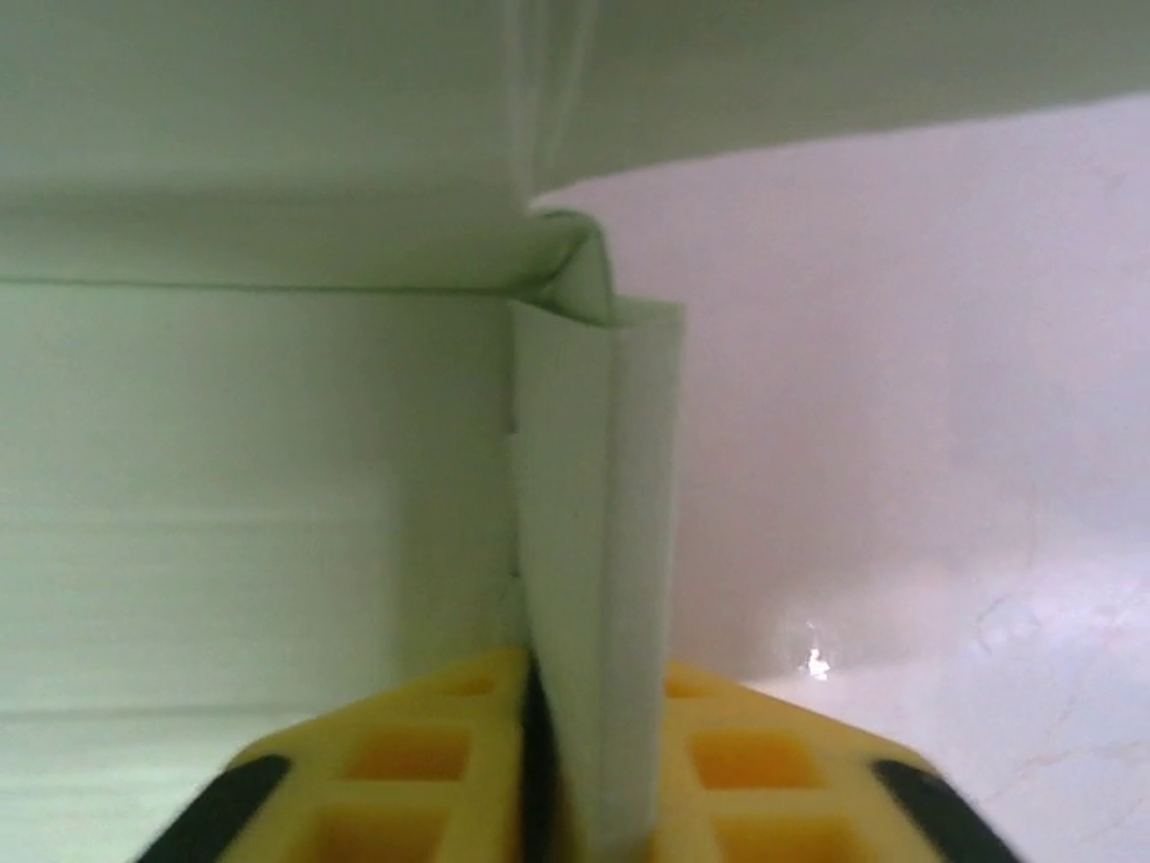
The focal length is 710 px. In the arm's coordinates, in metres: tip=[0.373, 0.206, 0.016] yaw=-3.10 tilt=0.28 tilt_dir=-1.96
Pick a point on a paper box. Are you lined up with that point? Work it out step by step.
Paper box: at (333, 400)
Spot straight below the gripper: (581, 683)
Error right in the picture ≈ -0.029 m
Error up in the picture ≈ 0.038 m
Picture right, in the arm's axes = (cos(yaw), sin(yaw)) = (cos(-3.10), sin(-3.10)) = (-0.999, -0.042)
Picture up, in the arm's axes = (-sin(yaw), cos(yaw)) = (0.042, -0.999)
Move = error right · picture right + error up · picture up = -0.029 · (-0.999, -0.042) + 0.038 · (0.042, -0.999) = (0.031, -0.037) m
Target = tip + move = (0.373, 0.206) + (0.031, -0.037) = (0.404, 0.169) m
Distance to move = √(0.031² + (-0.037)²) = 0.048 m
Lined up (within 0.02 m)? 0.048 ≥ 0.02, so no
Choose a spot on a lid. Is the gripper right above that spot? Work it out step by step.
Lid: at (212, 142)
Spot straight below the gripper: (581, 683)
Error right in the picture ≈ -0.039 m
Error up in the picture ≈ 0.066 m
Picture right, in the arm's axes = (cos(yaw), sin(yaw)) = (cos(-3.10), sin(-3.10)) = (-0.999, -0.042)
Picture up, in the arm's axes = (-sin(yaw), cos(yaw)) = (0.042, -0.999)
Move = error right · picture right + error up · picture up = -0.039 · (-0.999, -0.042) + 0.066 · (0.042, -0.999) = (0.042, -0.064) m
Target = tip + move = (0.373, 0.206) + (0.042, -0.064) = (0.415, 0.142) m
Distance to move = √(0.042² + (-0.064)²) = 0.077 m
Lined up (within 0.02 m)? 0.077 ≥ 0.02, so no
